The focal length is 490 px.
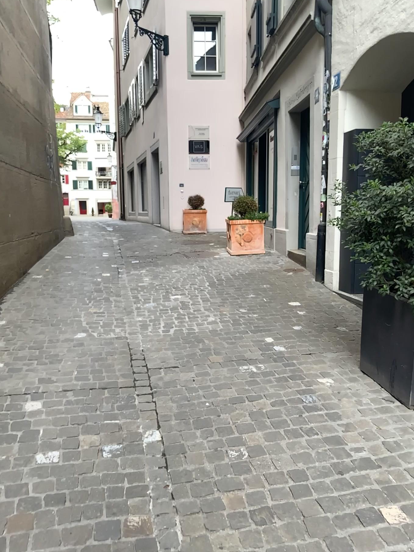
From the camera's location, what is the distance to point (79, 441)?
2475mm

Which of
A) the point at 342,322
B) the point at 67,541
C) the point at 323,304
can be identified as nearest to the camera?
the point at 67,541

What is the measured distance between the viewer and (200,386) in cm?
312

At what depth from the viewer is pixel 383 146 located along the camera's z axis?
2907 millimetres

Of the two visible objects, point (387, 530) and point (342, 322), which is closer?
point (387, 530)

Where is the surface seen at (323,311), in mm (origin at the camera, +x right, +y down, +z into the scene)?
(1110, 333, 4630)

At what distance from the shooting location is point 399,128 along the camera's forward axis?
106 inches

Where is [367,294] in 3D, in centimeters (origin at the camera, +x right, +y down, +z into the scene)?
(100, 12, 304)

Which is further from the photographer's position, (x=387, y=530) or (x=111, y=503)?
(x=111, y=503)

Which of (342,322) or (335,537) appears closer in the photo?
(335,537)

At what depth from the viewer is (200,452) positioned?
2.41 m

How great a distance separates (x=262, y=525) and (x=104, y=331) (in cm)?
250

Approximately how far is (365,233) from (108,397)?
187cm

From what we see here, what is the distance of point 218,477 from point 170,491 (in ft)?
0.76

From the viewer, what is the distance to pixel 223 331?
162 inches

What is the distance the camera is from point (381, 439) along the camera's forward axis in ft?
8.06

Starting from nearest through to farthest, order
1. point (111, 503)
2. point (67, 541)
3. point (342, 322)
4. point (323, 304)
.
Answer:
point (67, 541) < point (111, 503) < point (342, 322) < point (323, 304)

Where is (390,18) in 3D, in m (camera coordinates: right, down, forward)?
(1.47, -2.07, 3.90)

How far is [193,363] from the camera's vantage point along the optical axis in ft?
11.4

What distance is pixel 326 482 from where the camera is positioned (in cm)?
216

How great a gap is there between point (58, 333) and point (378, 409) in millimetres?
2551

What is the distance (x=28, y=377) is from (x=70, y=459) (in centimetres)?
102

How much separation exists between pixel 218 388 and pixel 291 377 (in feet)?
1.64
